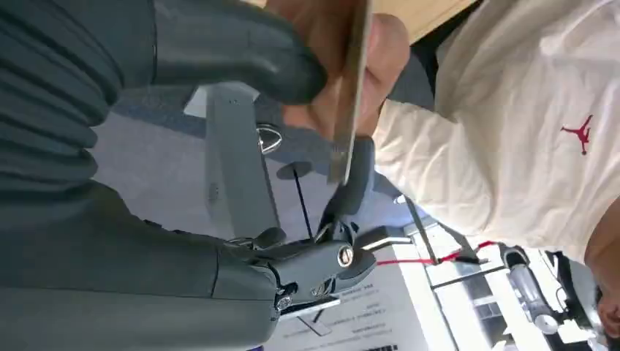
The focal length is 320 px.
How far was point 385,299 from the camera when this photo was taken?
192.64 inches

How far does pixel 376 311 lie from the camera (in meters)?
4.864

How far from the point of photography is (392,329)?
4.694 m

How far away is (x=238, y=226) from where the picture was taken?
3.733 feet

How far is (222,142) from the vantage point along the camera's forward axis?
1273 millimetres

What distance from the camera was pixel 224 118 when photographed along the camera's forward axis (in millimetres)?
1334

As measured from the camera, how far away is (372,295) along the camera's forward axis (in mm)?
4972

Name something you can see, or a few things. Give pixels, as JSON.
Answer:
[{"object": "card", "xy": [350, 88]}]
